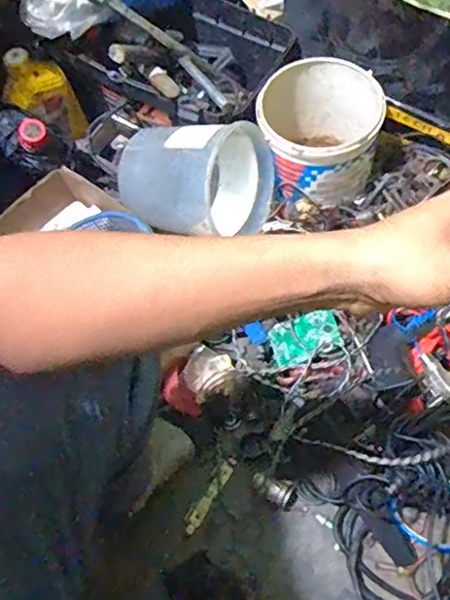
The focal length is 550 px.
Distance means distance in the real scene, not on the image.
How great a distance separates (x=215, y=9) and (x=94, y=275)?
2.434ft

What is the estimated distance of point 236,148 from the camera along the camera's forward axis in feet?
2.816

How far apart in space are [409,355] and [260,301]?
0.489 meters

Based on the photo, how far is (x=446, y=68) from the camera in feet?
2.453

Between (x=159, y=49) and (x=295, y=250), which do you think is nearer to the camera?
(x=295, y=250)

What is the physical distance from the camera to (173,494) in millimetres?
780

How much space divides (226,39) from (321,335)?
51.8cm

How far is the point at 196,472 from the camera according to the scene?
79.1cm

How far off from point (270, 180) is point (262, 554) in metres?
0.541

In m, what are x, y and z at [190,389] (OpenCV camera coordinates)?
(-0.050, 0.132, 0.812)

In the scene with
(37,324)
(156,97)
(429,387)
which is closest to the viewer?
(37,324)

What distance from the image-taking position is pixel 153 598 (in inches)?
28.87

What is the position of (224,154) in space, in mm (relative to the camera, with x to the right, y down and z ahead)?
(-1, -226, 858)

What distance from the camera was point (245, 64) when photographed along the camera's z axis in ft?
3.023

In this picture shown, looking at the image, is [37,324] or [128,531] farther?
[128,531]

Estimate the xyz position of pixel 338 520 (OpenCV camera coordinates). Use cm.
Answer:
(15.4, 30.0, 74.6)

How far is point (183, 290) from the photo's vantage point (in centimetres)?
33.0

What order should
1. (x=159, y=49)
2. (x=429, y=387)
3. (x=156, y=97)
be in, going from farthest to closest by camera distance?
(x=159, y=49), (x=156, y=97), (x=429, y=387)

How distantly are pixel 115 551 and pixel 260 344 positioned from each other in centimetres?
35.3

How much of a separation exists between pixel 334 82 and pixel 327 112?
6.2cm

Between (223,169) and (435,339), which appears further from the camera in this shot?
(223,169)

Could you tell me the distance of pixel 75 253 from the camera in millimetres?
332

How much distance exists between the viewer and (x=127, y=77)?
84.8 centimetres
